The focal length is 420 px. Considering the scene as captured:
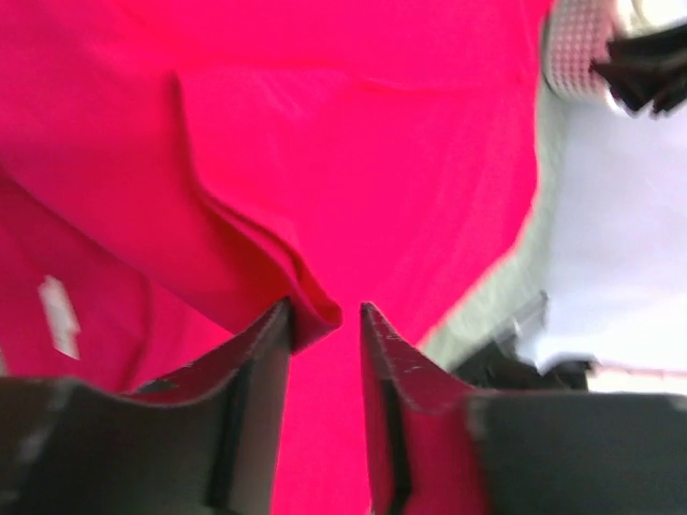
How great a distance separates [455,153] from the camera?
0.444 meters

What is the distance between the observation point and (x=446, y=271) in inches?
19.02

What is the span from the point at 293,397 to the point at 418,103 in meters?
0.272

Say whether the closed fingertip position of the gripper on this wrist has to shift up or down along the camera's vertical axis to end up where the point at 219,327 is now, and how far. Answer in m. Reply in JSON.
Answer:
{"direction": "down", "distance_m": 0.024}

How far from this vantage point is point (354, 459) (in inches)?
15.70

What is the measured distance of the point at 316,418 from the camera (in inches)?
13.87

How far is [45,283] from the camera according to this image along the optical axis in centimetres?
18.5

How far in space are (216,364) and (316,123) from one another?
0.229m

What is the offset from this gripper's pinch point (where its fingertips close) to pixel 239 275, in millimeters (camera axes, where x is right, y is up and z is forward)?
(-39, 11, 36)

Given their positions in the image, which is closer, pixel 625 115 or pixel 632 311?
pixel 625 115

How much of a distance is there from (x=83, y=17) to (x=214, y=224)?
0.101m

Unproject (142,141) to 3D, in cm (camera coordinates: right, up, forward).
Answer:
(-9.4, 5.6, 19.5)

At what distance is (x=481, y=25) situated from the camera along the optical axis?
16.88 inches

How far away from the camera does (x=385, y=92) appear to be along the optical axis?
0.336 metres

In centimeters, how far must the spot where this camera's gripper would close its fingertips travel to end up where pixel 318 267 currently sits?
17.1

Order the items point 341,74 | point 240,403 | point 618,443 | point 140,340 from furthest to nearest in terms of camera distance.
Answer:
point 341,74
point 140,340
point 240,403
point 618,443

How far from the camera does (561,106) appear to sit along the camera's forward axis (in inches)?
27.34

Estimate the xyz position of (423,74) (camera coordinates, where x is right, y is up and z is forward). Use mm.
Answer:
(72, 164, 369)

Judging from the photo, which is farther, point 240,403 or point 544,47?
point 544,47

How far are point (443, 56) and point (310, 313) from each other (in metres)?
0.335

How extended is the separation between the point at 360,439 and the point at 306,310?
296mm

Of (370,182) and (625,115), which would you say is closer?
(370,182)

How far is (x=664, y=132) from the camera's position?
2.249 ft

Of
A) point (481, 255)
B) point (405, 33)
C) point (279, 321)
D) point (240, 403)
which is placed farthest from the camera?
point (481, 255)

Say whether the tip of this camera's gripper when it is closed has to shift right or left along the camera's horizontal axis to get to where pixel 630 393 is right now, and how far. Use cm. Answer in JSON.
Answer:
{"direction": "right", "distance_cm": 2.9}

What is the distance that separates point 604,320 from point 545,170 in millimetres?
333

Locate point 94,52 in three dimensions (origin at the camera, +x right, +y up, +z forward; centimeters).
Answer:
(-10.7, 9.0, 18.0)
